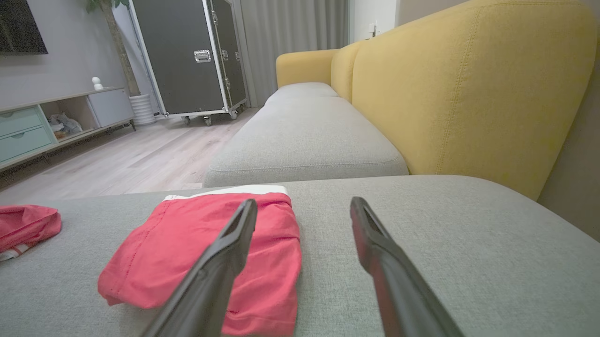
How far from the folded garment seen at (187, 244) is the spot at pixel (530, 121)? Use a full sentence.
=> The folded garment seen at (187, 244) lies at a distance from the spot at pixel (530, 121) of about 67.1 cm.
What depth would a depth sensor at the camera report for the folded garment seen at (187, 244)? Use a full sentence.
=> The scene depth at the folded garment seen at (187, 244) is 21.6 cm.
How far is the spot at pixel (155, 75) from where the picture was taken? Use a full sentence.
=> The distance from the camera to the spot at pixel (155, 75) is 231.5 cm.
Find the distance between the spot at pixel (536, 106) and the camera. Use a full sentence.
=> The spot at pixel (536, 106) lies at roughly 45.3 cm from the camera.
